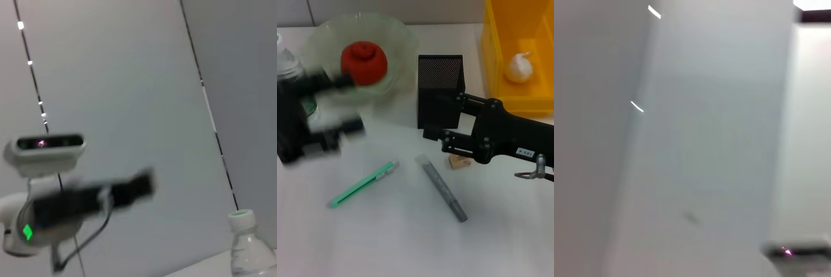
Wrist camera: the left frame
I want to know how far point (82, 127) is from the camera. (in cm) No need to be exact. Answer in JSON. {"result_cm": 82}
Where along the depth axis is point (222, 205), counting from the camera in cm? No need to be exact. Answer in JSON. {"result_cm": 88}
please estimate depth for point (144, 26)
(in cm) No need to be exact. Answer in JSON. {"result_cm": 89}
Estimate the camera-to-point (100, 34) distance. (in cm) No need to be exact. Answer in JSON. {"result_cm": 86}
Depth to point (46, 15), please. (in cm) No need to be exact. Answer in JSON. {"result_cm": 84}
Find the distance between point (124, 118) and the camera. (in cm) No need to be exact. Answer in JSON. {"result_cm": 85}
